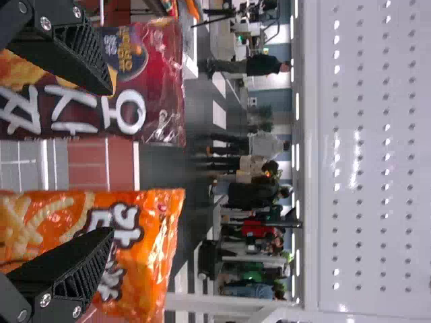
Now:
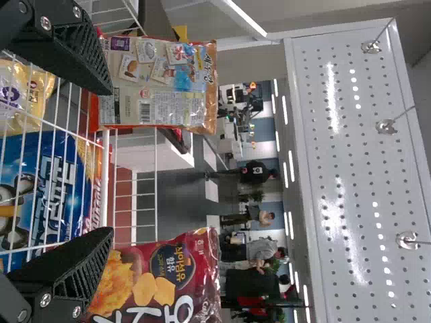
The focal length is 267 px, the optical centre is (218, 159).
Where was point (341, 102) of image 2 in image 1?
out of view
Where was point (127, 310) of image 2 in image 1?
[46, 88]
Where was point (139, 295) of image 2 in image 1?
hidden
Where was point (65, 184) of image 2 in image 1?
out of view
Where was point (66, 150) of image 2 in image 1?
out of view
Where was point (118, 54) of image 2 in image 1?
out of view
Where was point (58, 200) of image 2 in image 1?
out of view
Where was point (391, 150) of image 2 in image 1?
out of view
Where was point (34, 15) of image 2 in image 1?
on the gripper
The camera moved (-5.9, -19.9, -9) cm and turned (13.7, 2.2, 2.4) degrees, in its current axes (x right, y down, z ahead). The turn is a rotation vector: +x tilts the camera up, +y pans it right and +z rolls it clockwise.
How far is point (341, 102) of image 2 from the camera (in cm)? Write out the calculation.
Match in image 1: out of view, so can't triangulate
Depth ≈ 44.0 cm
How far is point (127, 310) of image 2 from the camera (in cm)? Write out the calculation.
Match in image 1: (46, 88)
Lens distortion: small
With the camera's turn undone = (46, 88) rotated by (-13.7, -2.2, -2.4) degrees = (35, 160)
Parallax in y = 160 - 310 = -150 px
Pixels from centre = 160 - 159 = 1 px
Depth = (focal length × move down - pixels from centre × move ahead) / parallax = (267 × (-19.9) - 1 × (-9)) / (-150) = (-5313.3 - (-9)) / (-150) = -5304.3 / (-150) = 35.4 cm
